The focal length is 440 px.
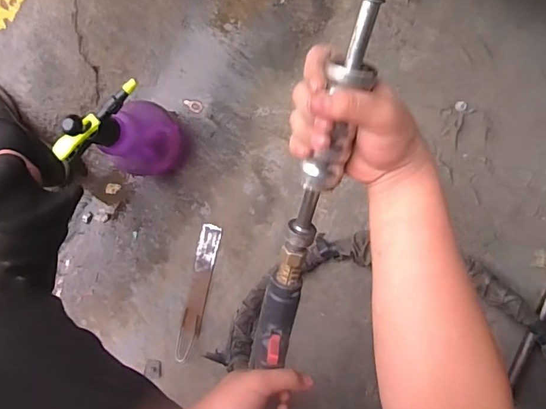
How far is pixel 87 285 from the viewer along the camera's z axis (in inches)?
35.34

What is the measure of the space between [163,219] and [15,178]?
0.916 ft

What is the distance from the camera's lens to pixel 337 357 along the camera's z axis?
0.787 m

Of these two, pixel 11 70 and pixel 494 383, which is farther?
pixel 11 70

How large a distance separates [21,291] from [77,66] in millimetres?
530

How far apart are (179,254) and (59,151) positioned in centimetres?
30.5

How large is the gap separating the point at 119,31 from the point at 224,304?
562 mm

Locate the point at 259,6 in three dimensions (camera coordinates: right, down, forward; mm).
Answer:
(-26, -373, 831)

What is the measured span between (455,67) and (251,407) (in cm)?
62.7

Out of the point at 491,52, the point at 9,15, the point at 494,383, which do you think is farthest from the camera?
the point at 9,15

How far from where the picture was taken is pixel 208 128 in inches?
33.29

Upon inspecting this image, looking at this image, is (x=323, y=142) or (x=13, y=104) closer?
(x=323, y=142)

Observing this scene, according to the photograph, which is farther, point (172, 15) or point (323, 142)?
point (172, 15)

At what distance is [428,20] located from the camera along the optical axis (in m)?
0.772

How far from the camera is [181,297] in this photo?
83.7 cm

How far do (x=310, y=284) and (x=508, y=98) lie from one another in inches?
18.11

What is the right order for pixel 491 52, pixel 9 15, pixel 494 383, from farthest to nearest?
pixel 9 15 > pixel 491 52 > pixel 494 383

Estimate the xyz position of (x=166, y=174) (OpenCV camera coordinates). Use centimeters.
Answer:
(-20.9, -5.8, 85.9)

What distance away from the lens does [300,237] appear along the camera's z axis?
18.58 inches

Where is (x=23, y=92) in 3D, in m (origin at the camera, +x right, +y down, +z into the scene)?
(-0.488, -0.218, 0.840)

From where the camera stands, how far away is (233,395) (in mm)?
443

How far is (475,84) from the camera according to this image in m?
0.754

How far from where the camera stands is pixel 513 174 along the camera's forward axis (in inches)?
29.83
